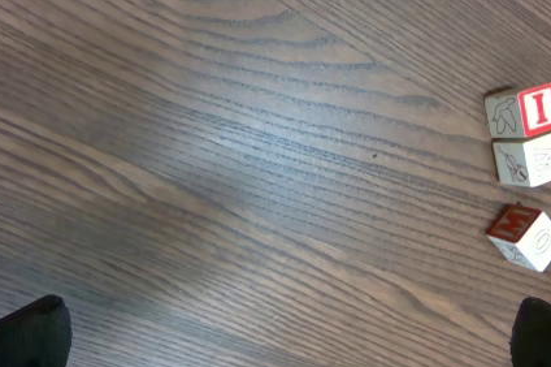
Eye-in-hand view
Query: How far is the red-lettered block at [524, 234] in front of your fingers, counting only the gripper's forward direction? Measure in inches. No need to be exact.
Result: Approx. 6 inches
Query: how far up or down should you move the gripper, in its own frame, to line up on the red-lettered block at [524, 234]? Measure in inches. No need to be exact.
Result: 3 inches down
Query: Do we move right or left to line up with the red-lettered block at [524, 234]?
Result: Right
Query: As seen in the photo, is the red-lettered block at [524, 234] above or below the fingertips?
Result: Above
